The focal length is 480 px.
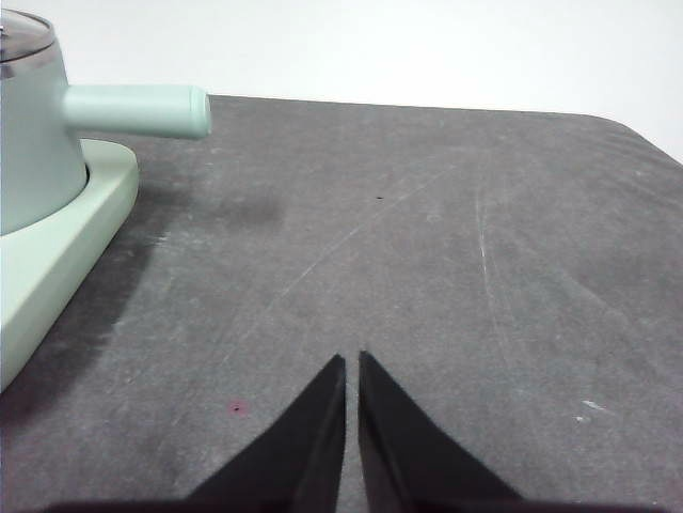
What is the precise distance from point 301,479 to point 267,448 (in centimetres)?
1.1

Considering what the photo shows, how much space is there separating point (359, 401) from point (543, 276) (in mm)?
292

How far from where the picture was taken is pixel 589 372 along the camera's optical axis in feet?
0.94

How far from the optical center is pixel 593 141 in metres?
0.63

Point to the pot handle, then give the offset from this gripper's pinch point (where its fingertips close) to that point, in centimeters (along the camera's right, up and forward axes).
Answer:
[139,110], offset (-12.3, 11.3, 15.6)

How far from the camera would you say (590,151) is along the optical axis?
0.60 m

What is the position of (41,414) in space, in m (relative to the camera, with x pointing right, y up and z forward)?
(-0.151, -0.078, 0.236)

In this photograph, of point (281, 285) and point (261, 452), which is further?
point (281, 285)

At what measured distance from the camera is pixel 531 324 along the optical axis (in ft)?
1.04

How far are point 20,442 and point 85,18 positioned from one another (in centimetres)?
59.3

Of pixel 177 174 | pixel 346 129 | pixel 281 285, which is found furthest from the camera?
pixel 346 129

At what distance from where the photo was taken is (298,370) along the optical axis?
271 mm

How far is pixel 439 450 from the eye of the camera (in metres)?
0.08

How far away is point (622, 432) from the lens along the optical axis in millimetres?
253

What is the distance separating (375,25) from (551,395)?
1.757 feet

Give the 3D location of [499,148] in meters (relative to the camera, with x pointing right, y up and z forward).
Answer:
(0.182, 0.130, 0.587)

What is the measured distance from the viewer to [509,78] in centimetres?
67.5

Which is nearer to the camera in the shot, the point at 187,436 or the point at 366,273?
the point at 187,436
